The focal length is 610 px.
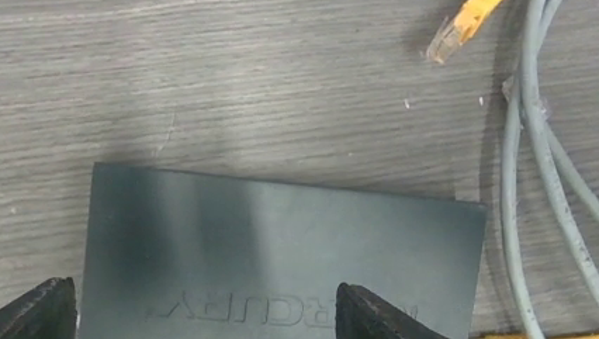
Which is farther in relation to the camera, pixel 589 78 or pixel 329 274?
pixel 589 78

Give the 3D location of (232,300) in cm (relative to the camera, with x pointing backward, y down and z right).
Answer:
(-23.1, 5.1, -2.6)

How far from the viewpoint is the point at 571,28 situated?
0.29 metres

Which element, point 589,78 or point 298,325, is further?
point 589,78

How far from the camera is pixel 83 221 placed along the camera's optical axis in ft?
0.78

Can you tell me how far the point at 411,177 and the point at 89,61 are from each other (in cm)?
14.5

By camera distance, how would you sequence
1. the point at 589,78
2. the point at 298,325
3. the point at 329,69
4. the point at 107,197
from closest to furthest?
the point at 107,197 → the point at 298,325 → the point at 329,69 → the point at 589,78

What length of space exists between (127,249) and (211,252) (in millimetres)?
32

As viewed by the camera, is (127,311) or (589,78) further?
(589,78)

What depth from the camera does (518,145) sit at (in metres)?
0.28

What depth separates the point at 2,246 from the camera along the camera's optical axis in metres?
0.23

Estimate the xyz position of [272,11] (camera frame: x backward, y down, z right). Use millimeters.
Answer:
(-257, -64, -12)

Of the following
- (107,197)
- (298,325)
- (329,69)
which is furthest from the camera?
(329,69)

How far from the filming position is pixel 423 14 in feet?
0.90

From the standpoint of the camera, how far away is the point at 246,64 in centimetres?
25.5

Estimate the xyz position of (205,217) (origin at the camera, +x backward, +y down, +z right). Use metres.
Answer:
(-0.228, 0.018, -0.036)

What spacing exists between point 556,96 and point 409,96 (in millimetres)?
70

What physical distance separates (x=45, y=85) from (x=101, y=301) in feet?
0.29

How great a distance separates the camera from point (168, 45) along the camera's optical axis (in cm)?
24.5

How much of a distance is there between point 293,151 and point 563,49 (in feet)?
0.43

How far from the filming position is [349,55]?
26.7 cm

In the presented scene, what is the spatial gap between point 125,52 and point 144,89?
0.02 meters

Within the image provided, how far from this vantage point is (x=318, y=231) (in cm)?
24.0
